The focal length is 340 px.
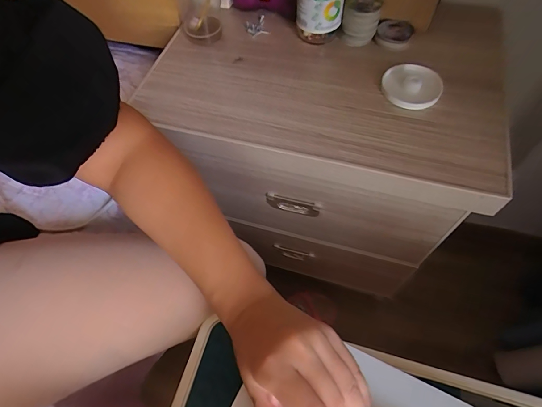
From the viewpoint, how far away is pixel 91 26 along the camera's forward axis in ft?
0.88

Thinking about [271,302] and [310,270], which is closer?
[271,302]

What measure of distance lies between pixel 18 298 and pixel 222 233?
0.634 ft

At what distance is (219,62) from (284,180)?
186 mm

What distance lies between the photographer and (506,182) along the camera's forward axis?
1.120ft

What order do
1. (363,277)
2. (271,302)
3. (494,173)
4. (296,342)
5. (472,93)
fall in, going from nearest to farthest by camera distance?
(296,342) < (271,302) < (494,173) < (472,93) < (363,277)

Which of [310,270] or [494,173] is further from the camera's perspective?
[310,270]

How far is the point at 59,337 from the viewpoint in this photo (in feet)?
1.01

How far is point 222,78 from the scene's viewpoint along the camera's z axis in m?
0.45

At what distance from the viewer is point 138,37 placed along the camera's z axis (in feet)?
1.79

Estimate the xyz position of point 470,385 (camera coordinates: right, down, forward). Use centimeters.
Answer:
(18.6, 17.0, 31.8)

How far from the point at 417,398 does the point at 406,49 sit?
0.41 meters

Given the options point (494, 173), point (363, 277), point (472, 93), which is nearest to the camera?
point (494, 173)

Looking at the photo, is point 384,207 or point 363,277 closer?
point 384,207

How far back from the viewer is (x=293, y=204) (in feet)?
1.56

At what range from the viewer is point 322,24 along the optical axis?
1.453 feet

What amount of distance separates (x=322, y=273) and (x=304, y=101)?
0.38 metres

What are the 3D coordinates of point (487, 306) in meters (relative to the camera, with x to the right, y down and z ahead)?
(0.528, 0.251, 0.831)

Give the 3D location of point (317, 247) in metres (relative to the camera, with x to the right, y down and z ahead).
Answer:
(0.079, 0.075, 0.583)

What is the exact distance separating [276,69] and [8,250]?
0.36 meters

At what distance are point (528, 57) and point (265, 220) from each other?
46.0 cm

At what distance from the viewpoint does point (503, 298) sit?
81.7cm

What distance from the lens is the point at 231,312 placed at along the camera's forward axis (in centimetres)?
27.6
